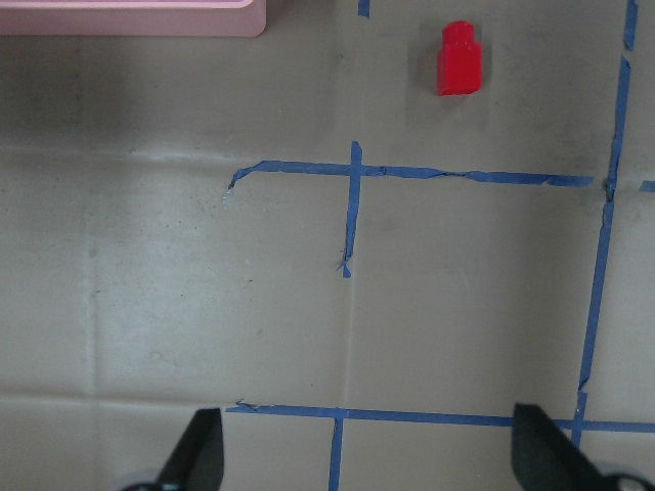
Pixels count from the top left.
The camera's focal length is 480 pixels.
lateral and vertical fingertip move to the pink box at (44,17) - left 23.2 cm, up 20.9 cm
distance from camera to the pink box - 36.4 cm
